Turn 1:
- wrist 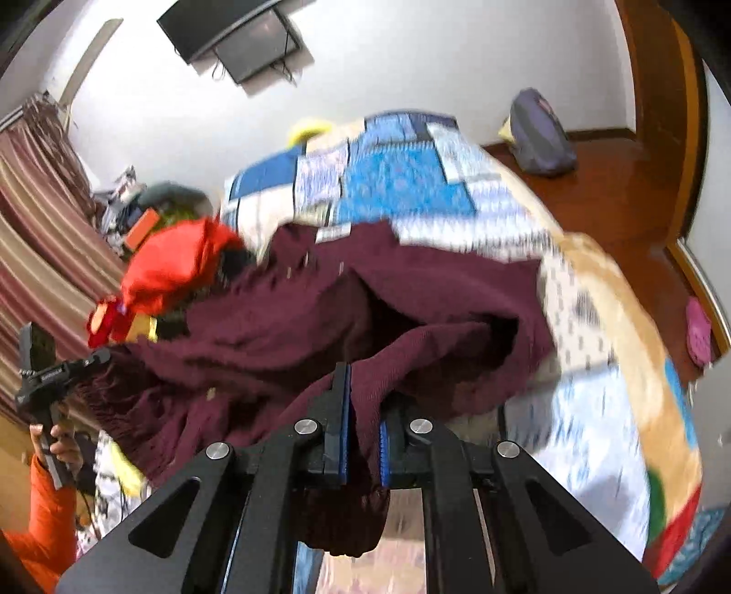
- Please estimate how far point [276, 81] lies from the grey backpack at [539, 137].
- I'd say 1308 millimeters.
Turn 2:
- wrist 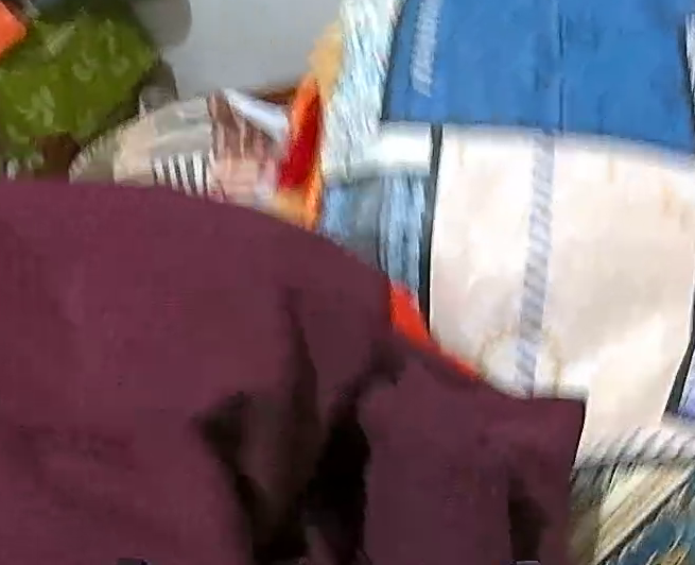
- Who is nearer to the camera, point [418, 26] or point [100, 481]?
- Should be point [100, 481].
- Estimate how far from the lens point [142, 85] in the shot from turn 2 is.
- About 1491 millimeters.
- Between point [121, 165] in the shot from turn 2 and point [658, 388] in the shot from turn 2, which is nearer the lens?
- The nearer one is point [658, 388] in the shot from turn 2.
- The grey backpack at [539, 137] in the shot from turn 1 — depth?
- I'd say 939 millimeters.
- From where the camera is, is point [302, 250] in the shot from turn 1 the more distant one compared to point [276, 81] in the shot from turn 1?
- no
